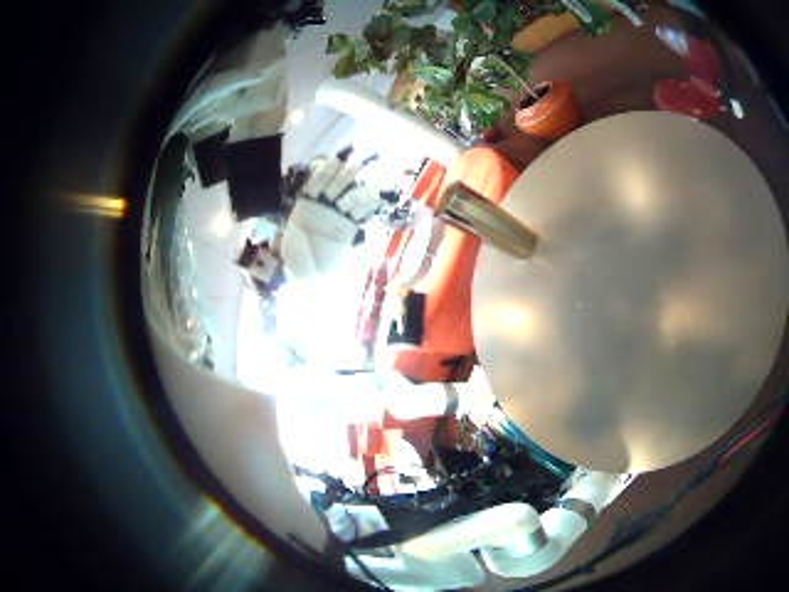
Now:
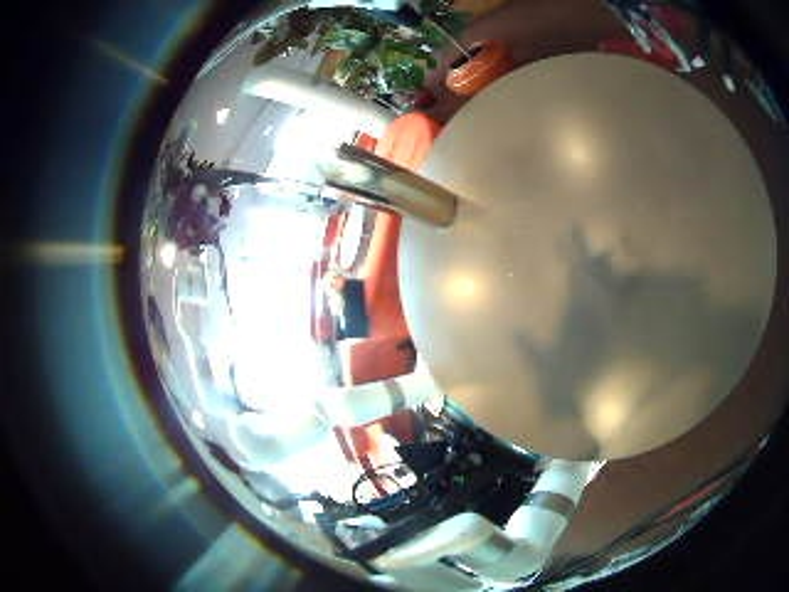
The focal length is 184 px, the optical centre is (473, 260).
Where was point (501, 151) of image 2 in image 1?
[577, 202]
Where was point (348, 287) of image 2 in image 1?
[411, 297]
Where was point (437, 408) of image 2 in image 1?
[481, 419]
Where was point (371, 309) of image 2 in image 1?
[428, 320]
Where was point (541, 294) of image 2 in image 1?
[602, 324]
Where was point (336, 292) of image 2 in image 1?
[400, 300]
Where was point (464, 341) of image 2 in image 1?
[528, 358]
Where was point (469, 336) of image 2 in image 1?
[534, 354]
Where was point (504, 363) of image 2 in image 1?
[562, 380]
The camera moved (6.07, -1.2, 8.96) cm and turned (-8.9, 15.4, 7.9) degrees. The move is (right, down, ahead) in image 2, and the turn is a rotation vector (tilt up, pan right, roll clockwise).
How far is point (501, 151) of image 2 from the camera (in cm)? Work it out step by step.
In image 1: (577, 202)
Lens distortion: too large to triangulate
Depth ≈ 36.3 cm
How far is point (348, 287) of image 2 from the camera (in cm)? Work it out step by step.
In image 1: (411, 297)
Lens distortion: too large to triangulate
Depth ≈ 98.2 cm
